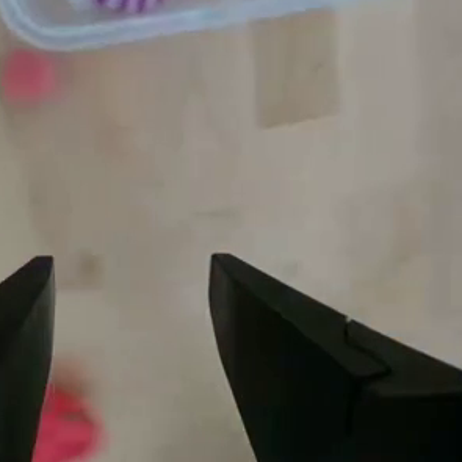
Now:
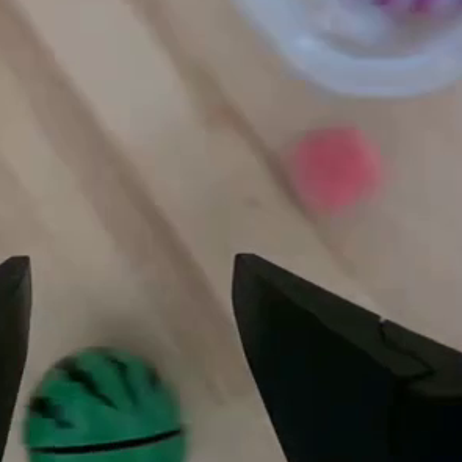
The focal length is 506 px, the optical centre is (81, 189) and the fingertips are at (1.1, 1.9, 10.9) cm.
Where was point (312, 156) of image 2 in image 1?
[16, 66]
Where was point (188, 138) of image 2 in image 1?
out of view
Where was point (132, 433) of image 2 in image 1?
out of view
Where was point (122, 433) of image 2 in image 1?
out of view
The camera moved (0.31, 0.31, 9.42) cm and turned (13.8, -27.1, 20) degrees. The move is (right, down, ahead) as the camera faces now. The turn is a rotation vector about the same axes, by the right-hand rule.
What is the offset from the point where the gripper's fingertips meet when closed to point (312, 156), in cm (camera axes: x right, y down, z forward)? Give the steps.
Same point in image 1: (16, 66)
Lens distortion: small
With the camera's turn undone = (16, 66) rotated by (-13.8, 27.1, -20) degrees = (239, 175)
Disparity in x = 239 - 312 = -73 px
Pixels from centre = 239 - 81 = 158 px
Depth = (focal length × move right - pixels from centre × move ahead) / disparity = (506 × 0.31 - 158 × 9.42) / (-73) = (156.86 - 1488.36) / (-73) = -1331.5 / (-73) = 18.2 cm
Right of the camera = (x - centre x) × depth / focal length = (312 - 81) × 18.2 / 506 = 8.3 cm
Down from the camera = (y - centre y) × depth / focal length = (156 - 189) × 18.2 / 506 = -1.2 cm
Offset = (right, down, depth) - fingertips = (8.3, -1.2, 18.2) - (1.1, 1.9, 10.9) = (7.2, -3.1, 7.3) cm
Between the fingers? no
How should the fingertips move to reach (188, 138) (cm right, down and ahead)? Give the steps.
Same point in image 1: out of view, so can't triangulate
Depth by eye ≈ 20.2 cm
Right of the camera = (x - centre x) × depth / focal length = (188 - 81) × 20.2 / 506 = 4.3 cm
Down from the camera = (y - centre y) × depth / focal length = (138 - 189) × 20.2 / 506 = -2.0 cm
Offset = (right, down, depth) - fingertips = (4.3, -2.0, 20.2) - (1.1, 1.9, 10.9) = (3.2, -3.9, 9.3) cm
Between the fingers? no
